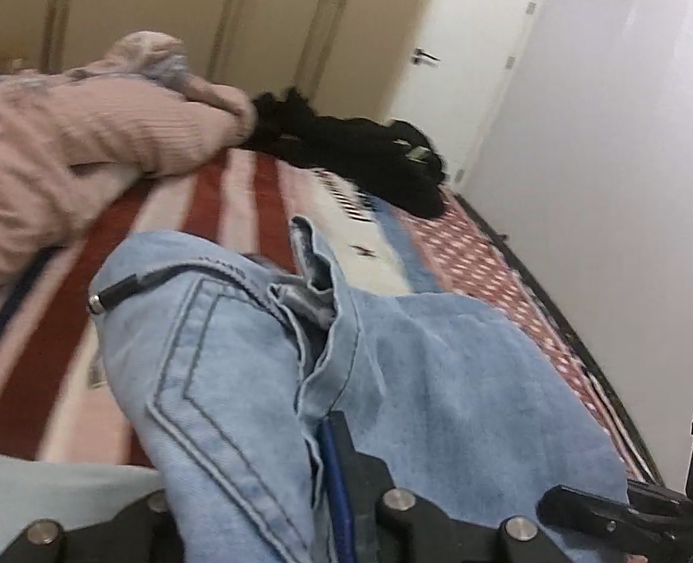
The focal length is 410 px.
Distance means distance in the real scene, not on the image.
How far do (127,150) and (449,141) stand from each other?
265.2 centimetres

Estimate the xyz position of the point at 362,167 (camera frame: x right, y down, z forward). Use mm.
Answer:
(46, -297, 1041)

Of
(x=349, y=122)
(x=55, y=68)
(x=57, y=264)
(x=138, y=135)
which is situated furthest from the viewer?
(x=55, y=68)

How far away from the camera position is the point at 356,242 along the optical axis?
0.796 m

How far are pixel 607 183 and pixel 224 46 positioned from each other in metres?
2.033

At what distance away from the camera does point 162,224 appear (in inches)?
24.94

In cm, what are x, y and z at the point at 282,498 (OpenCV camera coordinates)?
(-1.1, 4.2, 7.1)

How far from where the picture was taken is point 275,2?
154.1 centimetres

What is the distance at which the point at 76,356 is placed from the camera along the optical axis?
0.373 meters

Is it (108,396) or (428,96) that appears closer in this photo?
(108,396)

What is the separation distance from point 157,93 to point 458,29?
2387 mm

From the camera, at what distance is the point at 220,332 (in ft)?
0.341

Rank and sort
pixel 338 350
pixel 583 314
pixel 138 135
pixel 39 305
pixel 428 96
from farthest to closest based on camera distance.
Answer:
1. pixel 428 96
2. pixel 583 314
3. pixel 138 135
4. pixel 39 305
5. pixel 338 350

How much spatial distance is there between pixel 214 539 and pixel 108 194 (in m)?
0.689

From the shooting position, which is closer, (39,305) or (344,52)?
(39,305)

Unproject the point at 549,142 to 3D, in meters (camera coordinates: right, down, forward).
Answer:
(1.309, -0.884, 2.260)

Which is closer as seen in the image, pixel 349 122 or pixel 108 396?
pixel 108 396

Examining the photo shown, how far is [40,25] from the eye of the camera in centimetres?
121.8

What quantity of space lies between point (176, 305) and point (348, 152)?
39.27 inches

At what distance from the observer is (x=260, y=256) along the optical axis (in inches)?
25.17

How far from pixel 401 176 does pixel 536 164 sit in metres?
1.802

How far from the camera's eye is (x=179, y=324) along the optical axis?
3.96 inches

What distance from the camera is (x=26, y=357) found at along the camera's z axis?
341 millimetres
